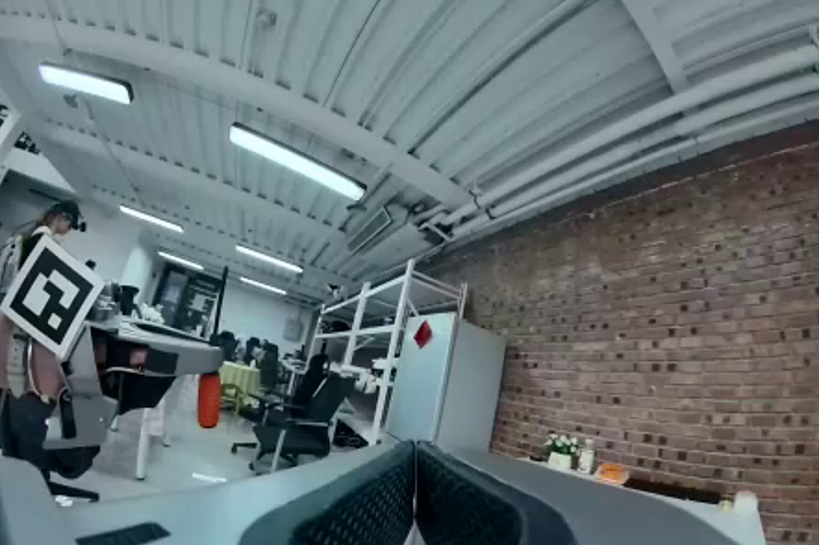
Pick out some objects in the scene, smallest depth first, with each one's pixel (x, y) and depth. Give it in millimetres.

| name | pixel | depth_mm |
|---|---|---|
| potted flower plant | [562, 449] | 1327 |
| fluorescent ceiling light | [249, 139] | 1756 |
| black office chair | [286, 434] | 1847 |
| black office chair | [317, 369] | 2416 |
| white shelf unit | [378, 314] | 3562 |

